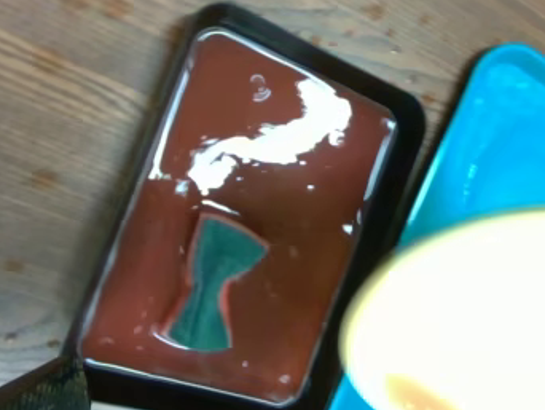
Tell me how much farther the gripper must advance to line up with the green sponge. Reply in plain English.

Close to 25.6cm.

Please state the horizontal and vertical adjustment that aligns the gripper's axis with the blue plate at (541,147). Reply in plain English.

You'd move 18.7cm to the right and 9.4cm down.

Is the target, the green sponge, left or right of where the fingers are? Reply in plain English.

Left, I think.

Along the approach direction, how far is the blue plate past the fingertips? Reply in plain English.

Around 38.4cm forward.

